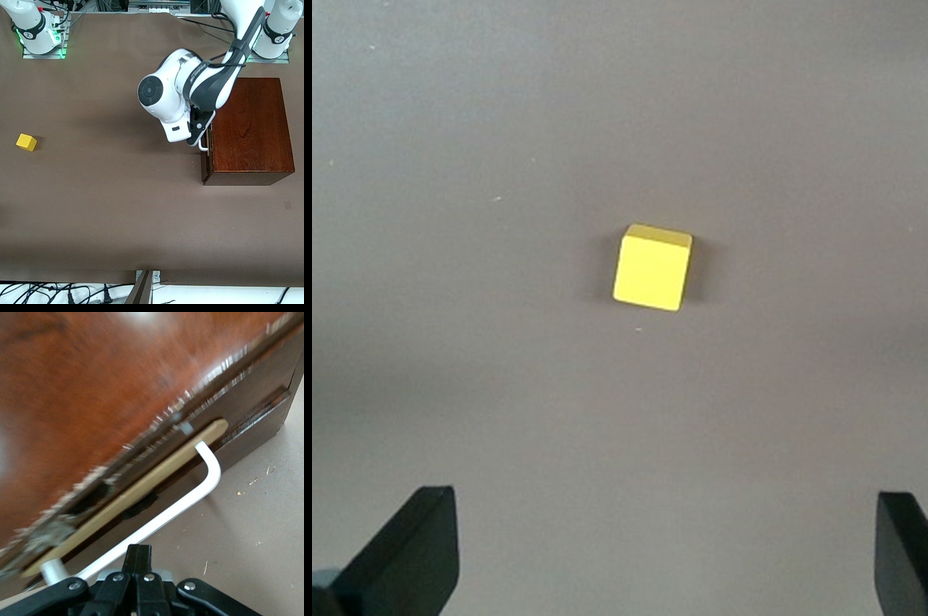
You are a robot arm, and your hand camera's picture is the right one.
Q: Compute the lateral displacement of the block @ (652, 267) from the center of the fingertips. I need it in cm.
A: Approximately 3.6 cm to the left.
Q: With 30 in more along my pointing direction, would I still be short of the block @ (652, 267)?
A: No
